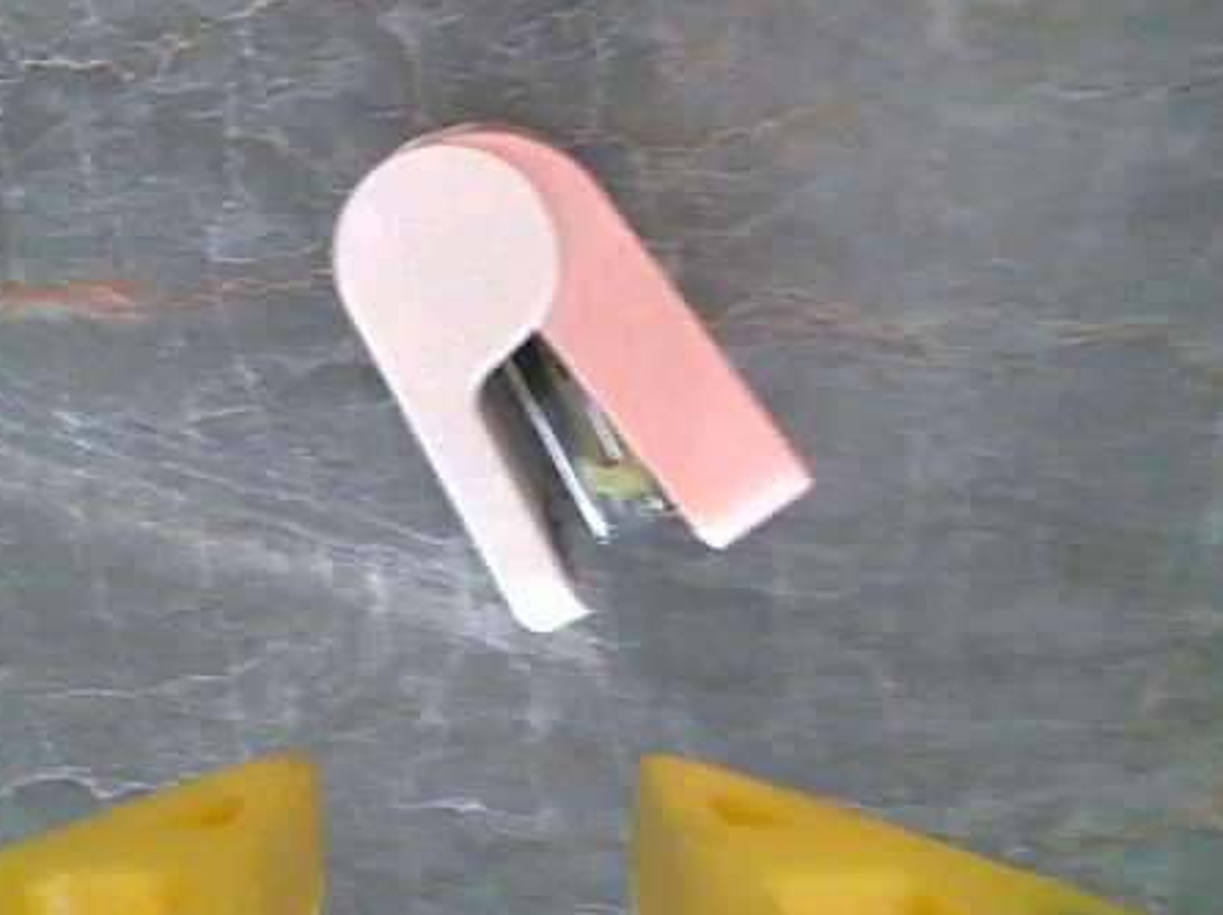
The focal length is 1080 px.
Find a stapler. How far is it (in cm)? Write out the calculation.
Location: (485, 254)
Edge pixels: (414, 430), (674, 286)
Size in pixels = √((674 - 414)² + (430 - 286)²) = 297 px
True size ≈ 3.5 cm
Distance from the camera = focal length × true size / size in pixels = 1080 × 3.5 / 297 = 12.7 cm
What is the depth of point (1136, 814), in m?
0.17
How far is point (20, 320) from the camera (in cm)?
15.6
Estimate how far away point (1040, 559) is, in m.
0.16
